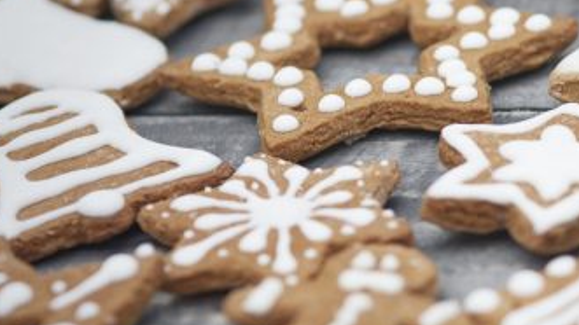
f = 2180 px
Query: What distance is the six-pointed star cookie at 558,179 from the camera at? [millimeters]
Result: 416 millimeters
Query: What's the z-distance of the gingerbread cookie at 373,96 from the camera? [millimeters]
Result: 444 millimeters
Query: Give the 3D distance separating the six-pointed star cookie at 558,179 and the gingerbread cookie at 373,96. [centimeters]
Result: 5.1 centimeters
